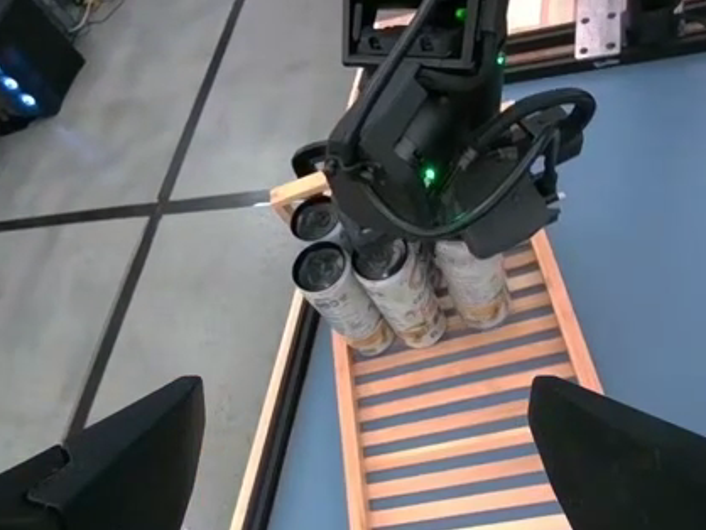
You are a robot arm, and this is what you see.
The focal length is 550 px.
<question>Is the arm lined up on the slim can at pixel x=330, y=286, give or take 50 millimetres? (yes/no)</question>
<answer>no</answer>
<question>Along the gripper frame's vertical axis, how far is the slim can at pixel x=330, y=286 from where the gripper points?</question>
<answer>down by 98 millimetres</answer>
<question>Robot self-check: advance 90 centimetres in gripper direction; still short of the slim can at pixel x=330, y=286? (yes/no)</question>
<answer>no</answer>
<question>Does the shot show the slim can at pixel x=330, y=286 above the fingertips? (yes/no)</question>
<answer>yes</answer>
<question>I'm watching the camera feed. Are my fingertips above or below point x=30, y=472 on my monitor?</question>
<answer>above</answer>
